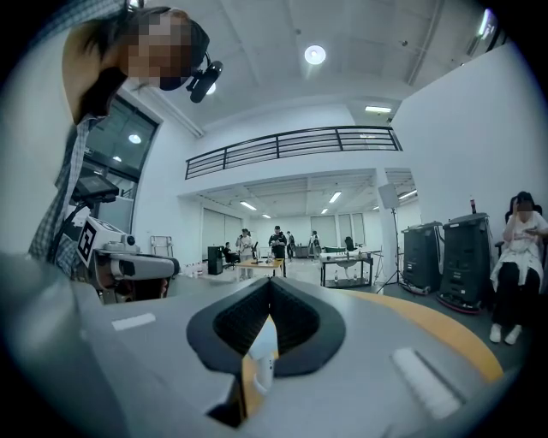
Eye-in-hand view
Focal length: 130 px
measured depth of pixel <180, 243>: 3.1 meters
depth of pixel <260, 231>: 5.8 meters
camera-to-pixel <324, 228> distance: 5.2 meters
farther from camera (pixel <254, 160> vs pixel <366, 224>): pixel <366, 224>
